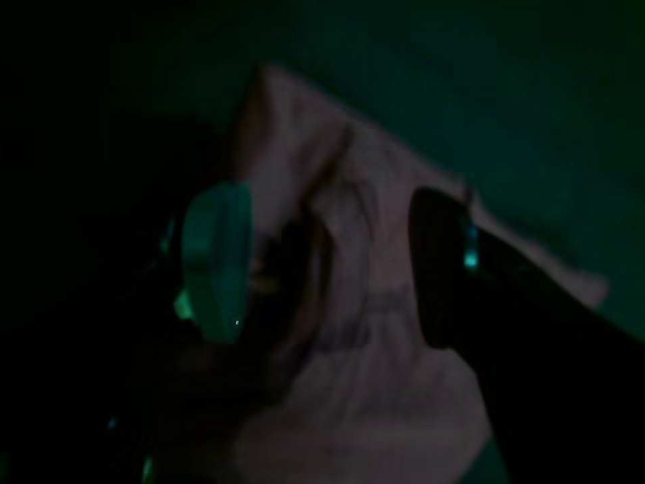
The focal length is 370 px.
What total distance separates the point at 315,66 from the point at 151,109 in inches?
2.86

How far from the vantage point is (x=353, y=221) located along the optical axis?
17.4 cm

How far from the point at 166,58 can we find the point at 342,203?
95 mm

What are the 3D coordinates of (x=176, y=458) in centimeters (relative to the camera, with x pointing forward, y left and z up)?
(19.6, 7.8, -11.5)

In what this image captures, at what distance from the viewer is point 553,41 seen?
6.37 inches

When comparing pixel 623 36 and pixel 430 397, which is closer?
pixel 623 36

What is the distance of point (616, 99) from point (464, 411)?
0.186 m

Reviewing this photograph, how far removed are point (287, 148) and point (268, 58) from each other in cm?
3.8

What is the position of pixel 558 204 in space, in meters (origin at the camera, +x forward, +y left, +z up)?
(0.189, -0.122, 0.019)

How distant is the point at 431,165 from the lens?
17.6cm

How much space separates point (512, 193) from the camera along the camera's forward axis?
185mm

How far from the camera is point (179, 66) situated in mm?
154

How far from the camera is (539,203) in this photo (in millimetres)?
187

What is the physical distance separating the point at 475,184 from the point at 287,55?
0.107 meters

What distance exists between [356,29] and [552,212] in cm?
13.3

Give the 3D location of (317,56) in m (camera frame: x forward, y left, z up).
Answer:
(0.157, 0.002, 0.079)

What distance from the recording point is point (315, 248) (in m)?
0.171

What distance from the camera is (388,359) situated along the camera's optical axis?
20.1 cm

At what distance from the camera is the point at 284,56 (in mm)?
156

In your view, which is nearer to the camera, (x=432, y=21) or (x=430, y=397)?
(x=432, y=21)
